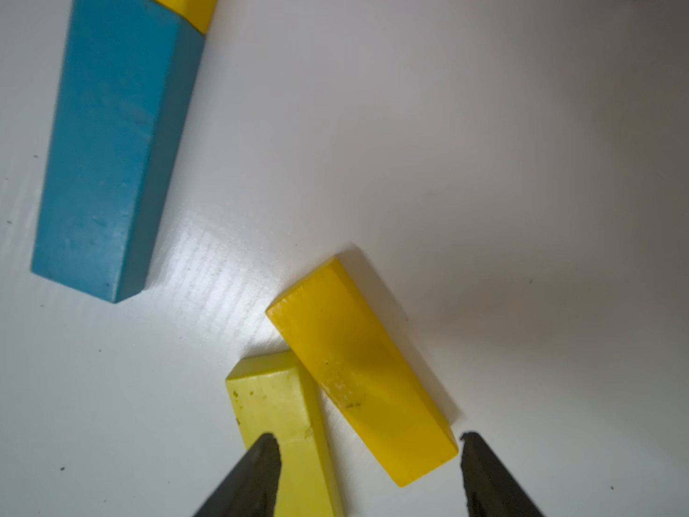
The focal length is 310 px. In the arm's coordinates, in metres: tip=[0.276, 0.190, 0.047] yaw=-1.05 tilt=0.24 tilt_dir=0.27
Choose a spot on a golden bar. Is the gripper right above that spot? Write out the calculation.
Golden bar: pixel (362, 382)
Where the gripper would land: (362, 398)
Error right in the picture ≈ 0.000 m
Error up in the picture ≈ 0.007 m
Picture right, in the arm's axes = (cos(yaw), sin(yaw)) = (cos(-1.05), sin(-1.05)) = (0.498, -0.867)
Picture up, in the arm's axes = (-sin(yaw), cos(yaw)) = (0.867, 0.498)
Move = error right × picture right + error up × picture up = 0.000 × (0.498, -0.867) + 0.007 × (0.867, 0.498) = (0.006, 0.003) m
New position = tip + move = (0.276, 0.190) + (0.006, 0.003) = (0.282, 0.193) m
Length of the move = √(0.006² + 0.003²) = 0.007 m
Lined up (within 0.02 m)? 0.007 < 0.02, so yes
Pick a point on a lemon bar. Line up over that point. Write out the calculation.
Lemon bar: pixel (283, 412)
Where the gripper would land: (362, 398)
Error right in the picture ≈ -0.030 m
Error up in the picture ≈ -0.005 m
Picture right, in the arm's axes = (cos(yaw), sin(yaw)) = (cos(-1.05), sin(-1.05)) = (0.498, -0.867)
Picture up, in the arm's axes = (-sin(yaw), cos(yaw)) = (0.867, 0.498)
Move = error right × picture right + error up × picture up = -0.030 × (0.498, -0.867) + (-0.005) × (0.867, 0.498) = (-0.019, 0.024) m
New position = tip + move = (0.276, 0.190) + (-0.019, 0.024) = (0.257, 0.214) m
Length of the move = √((-0.019)² + 0.024²) = 0.031 m
Lined up already (within 0.02 m)? 0.031 ≥ 0.02, so no
